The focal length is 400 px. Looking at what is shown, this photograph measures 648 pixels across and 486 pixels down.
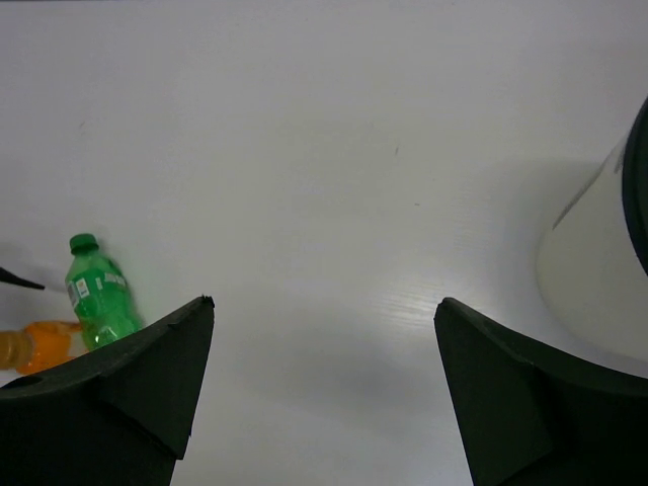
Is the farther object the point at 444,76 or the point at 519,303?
the point at 444,76

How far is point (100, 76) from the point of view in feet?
1.976

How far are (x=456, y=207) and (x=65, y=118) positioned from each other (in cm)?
58.8

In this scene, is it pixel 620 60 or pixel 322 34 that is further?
pixel 322 34

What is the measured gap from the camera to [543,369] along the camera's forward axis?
3.15 inches

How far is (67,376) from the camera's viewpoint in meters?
0.078

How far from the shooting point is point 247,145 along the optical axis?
20.32 inches

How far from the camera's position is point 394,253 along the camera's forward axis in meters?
0.444

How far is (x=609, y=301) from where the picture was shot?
10.66 inches

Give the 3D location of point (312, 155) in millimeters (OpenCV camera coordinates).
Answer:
(-23, -114, 491)

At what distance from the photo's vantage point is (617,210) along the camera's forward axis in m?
0.220

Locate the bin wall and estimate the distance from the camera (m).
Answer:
[597,273], 0.268 m

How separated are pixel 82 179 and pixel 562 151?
24.60 inches

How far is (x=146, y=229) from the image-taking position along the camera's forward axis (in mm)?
527

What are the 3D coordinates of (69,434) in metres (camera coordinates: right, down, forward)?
(-0.044, 0.031, 0.066)

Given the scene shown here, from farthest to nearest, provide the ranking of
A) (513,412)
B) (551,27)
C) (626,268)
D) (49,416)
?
(551,27), (626,268), (513,412), (49,416)

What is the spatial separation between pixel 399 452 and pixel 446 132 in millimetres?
351

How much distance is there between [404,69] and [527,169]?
190 mm
